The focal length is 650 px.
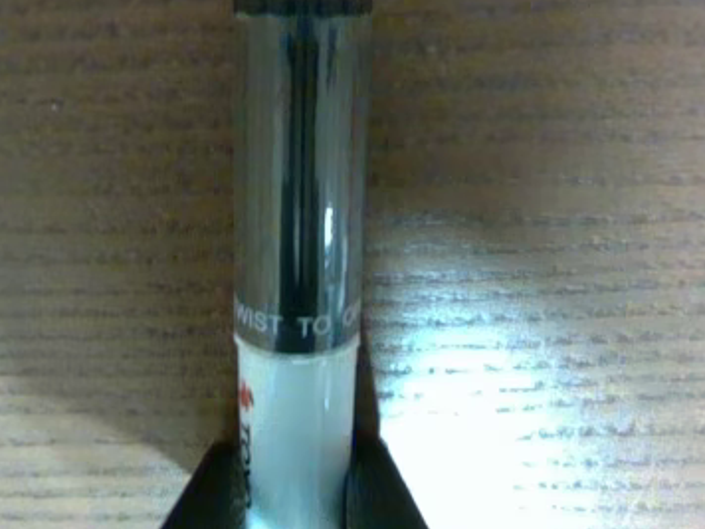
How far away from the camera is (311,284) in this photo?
74mm

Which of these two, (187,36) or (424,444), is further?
(424,444)

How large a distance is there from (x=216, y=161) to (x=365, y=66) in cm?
2.2

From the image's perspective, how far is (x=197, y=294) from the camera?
86 millimetres

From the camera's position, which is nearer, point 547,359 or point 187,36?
point 187,36

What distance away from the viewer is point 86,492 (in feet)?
0.320

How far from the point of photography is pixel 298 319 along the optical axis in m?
0.075

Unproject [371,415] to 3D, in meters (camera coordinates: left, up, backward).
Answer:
(-0.002, -0.022, -0.096)

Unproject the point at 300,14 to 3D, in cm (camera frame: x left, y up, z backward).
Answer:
(0.6, 2.6, -6.5)

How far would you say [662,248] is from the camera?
0.292 ft

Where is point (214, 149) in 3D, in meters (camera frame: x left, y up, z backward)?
(0.017, 0.014, -0.079)

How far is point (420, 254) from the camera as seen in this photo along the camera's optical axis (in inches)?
3.40

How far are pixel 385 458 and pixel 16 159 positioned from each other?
0.062 meters

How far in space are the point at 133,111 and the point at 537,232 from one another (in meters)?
0.054

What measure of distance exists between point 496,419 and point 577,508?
0.073 feet

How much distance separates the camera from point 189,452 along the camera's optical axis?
96mm

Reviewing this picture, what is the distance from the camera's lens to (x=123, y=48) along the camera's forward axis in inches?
2.88

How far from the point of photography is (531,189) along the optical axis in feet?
0.277

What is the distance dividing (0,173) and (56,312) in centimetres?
2.0

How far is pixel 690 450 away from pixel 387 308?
5.2 cm

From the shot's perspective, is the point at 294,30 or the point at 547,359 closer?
the point at 294,30
